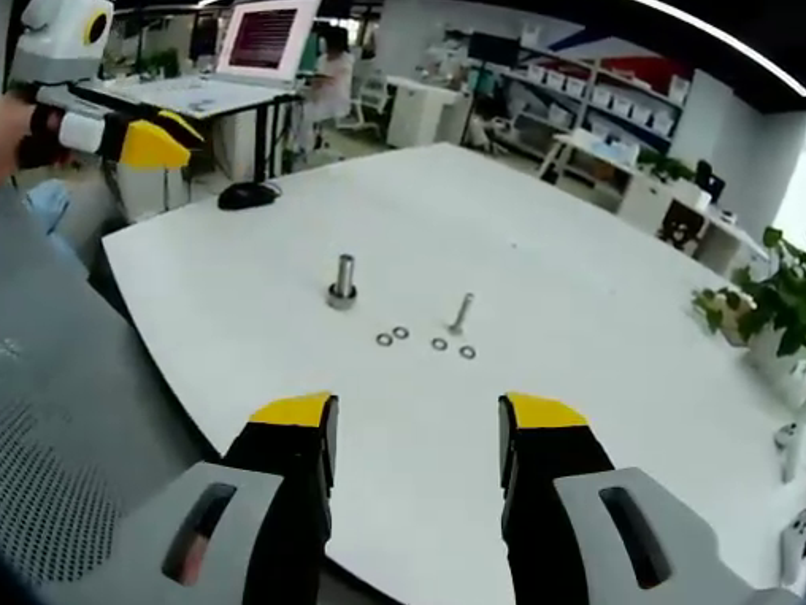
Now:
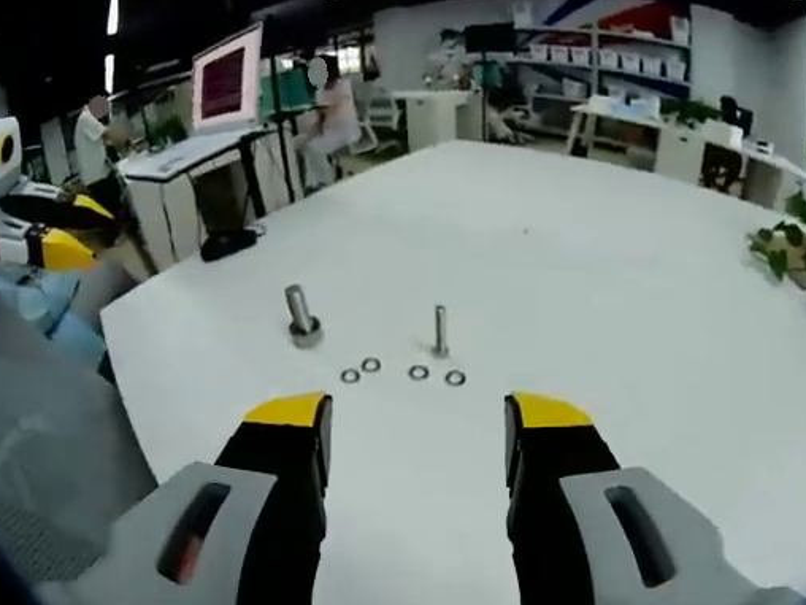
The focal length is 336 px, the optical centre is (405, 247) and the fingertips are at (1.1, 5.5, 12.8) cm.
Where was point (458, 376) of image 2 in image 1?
[470, 351]
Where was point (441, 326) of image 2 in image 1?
[465, 309]
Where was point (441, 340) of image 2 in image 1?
[460, 321]
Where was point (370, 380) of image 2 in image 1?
[398, 346]
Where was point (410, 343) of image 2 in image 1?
[432, 320]
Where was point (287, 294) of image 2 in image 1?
[340, 261]
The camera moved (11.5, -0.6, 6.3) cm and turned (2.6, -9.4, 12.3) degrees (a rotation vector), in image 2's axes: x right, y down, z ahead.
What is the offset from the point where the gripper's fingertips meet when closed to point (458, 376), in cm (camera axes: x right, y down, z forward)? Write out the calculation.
Same point in image 1: (470, 351)
Lens distortion: small
Without the rotation = (470, 351) rotated by (-2.6, 9.4, -12.3) degrees = (555, 350)
Parallax in x = 555 − 458 = 97 px
Pixels from centre = 555 − 405 = 150 px
Depth = (focal length × move right − pixels from centre × move ahead) ÷ parallax = (336 × 11.5 − 150 × 6.3) ÷ 97 = (3864 − 945) ÷ 97 = 2919 ÷ 97 = 30.1 cm
Right of the camera ≈ 5.0 cm
Down from the camera ≈ 12.2 cm
From the fingertips = (right, down, depth) − fingertips = (5.0, 12.2, 30.1) − (1.1, 5.5, 12.8) = (3.9, 6.7, 17.3) cm
Would closing now pinch that exact spot? no
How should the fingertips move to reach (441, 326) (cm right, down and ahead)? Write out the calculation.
Same point in image 1: (465, 309)
Lens distortion: small
Without the rotation = (465, 309) rotated by (-2.6, 9.4, -12.3) degrees = (539, 307)
Parallax in x = 539 − 441 = 98 px
Pixels from centre = 539 − 405 = 134 px
Depth = (focal length × move right − pixels from centre × move ahead) ÷ parallax = (336 × 11.5 − 134 × 6.3) ÷ 98 = (3864 − 844.2) ÷ 98 = 3019.8 ÷ 98 = 30.8 cm
Right of the camera = (x − centre x) × depth ÷ focal length = (441 − 405) × 30.8 ÷ 336 = 3.3 cm
Down from the camera = (y − centre y) × depth ÷ focal length = (326 − 247) × 30.8 ÷ 336 = 7.2 cm
From the fingertips = (right, down, depth) − fingertips = (3.3, 7.2, 30.8) − (1.1, 5.5, 12.8) = (2.2, 1.7, 18.0) cm
Would closing now pinch that exact spot? no
